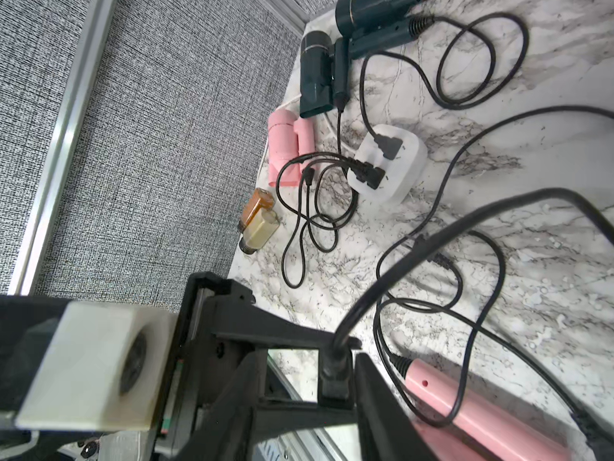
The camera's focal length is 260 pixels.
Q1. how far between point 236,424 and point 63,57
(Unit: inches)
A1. 27.6 inches

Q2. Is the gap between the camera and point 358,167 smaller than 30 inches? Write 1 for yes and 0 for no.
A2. 1

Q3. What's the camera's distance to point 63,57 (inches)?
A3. 18.9 inches

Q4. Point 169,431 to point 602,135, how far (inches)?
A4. 15.3 inches

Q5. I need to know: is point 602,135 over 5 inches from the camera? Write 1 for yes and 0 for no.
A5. 1

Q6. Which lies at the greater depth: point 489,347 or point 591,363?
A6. point 489,347

